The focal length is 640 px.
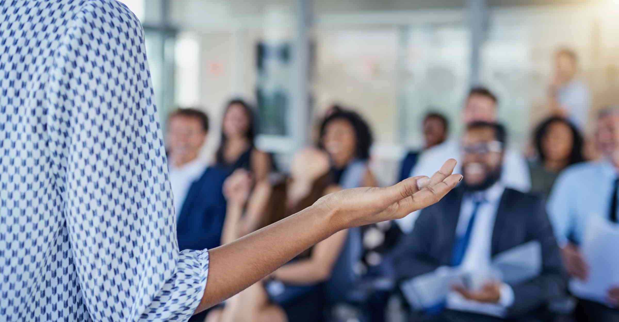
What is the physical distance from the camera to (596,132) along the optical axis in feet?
13.3

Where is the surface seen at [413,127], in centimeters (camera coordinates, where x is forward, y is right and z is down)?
(697, 114, -36)

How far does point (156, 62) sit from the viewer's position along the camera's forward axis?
27.5 feet

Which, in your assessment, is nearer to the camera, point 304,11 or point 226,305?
point 226,305

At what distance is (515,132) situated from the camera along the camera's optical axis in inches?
250

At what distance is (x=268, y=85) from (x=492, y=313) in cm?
502

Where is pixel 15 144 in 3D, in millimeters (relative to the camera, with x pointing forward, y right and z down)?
(850, -390, -21)

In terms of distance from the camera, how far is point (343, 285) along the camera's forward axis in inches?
149

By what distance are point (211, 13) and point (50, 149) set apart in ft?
24.5

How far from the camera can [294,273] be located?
3619mm

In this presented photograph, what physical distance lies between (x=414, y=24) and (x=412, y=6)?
19cm

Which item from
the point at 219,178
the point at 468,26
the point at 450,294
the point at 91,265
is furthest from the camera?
the point at 468,26

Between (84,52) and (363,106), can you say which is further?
(363,106)

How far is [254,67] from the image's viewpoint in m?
7.82

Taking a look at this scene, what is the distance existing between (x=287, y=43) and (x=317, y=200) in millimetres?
6856

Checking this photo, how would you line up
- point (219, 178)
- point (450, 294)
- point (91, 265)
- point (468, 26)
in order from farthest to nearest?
point (468, 26) > point (219, 178) > point (450, 294) > point (91, 265)

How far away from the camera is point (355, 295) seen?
4016mm

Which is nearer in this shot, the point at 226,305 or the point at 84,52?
the point at 84,52

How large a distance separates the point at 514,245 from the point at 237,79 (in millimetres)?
5200

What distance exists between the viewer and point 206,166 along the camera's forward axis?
419cm

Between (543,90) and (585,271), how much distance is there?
3089mm

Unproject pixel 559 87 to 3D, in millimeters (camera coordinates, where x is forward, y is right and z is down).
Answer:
(6184, 2422, -715)

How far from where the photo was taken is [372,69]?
23.6ft
